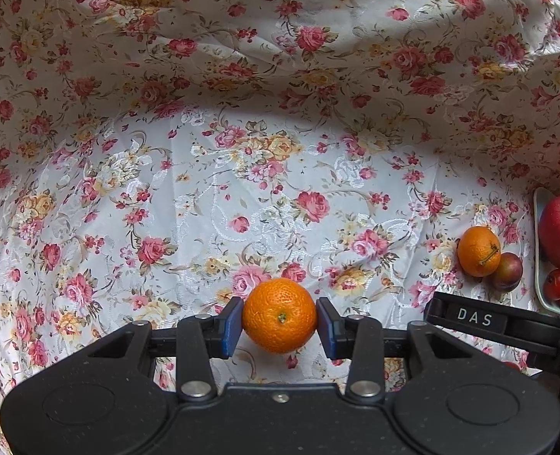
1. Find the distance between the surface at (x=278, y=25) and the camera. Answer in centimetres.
about 18.9 centimetres
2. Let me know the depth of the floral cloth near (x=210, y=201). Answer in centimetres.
about 22.0 centimetres
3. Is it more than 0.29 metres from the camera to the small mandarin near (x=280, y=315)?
no
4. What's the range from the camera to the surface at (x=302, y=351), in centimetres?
about 18.9 centimetres
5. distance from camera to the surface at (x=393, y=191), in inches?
about 9.1 inches
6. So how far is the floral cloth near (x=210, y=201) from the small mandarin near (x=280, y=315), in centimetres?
about 12.3 centimetres
